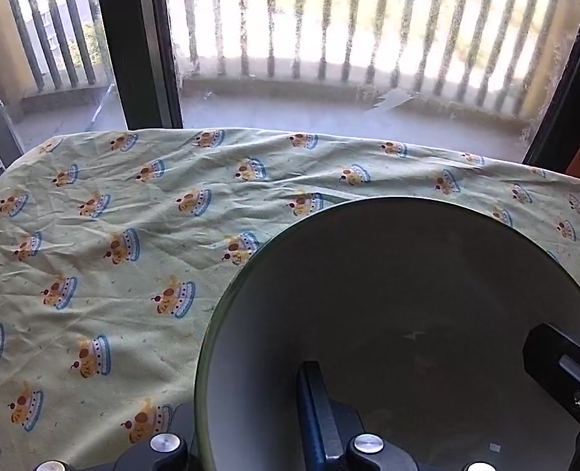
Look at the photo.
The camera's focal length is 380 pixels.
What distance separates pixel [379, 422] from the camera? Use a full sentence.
In this image, the depth of pixel [379, 422] is roughly 0.121 meters.
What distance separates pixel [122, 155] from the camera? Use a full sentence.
In this image, the depth of pixel [122, 155] is roughly 0.437 meters.
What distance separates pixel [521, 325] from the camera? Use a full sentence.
In this image, the depth of pixel [521, 325] is roughly 0.115 meters.
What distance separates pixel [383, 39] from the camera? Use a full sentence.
In this image, the depth of pixel [383, 39] is roughly 0.571 meters.
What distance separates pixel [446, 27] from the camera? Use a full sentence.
In this image, the depth of pixel [446, 27] is roughly 0.543 meters.
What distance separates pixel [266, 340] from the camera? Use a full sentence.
In this image, the depth of pixel [266, 340] is roughly 0.102 meters.
